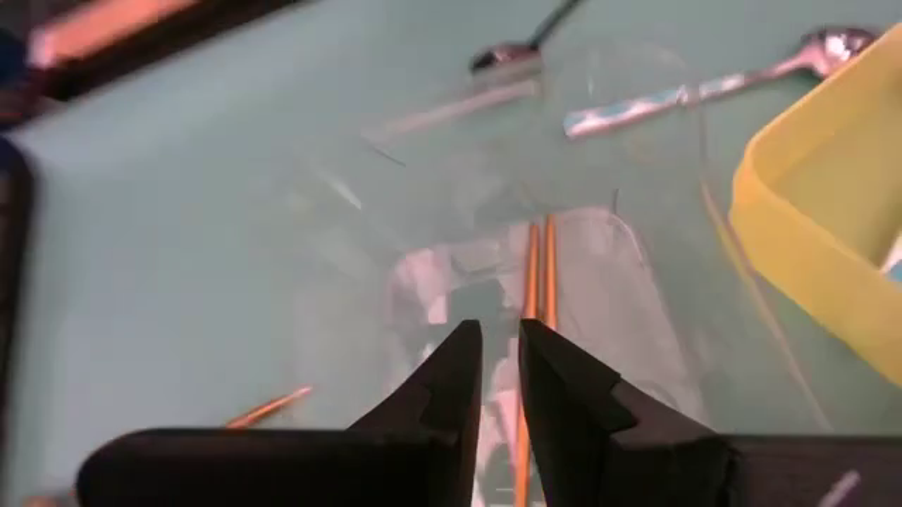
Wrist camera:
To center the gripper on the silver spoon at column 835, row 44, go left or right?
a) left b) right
b
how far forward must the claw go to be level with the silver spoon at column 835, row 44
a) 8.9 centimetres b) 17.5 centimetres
b
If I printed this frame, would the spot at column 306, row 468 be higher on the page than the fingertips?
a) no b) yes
a
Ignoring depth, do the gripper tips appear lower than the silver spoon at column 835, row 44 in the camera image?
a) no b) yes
b
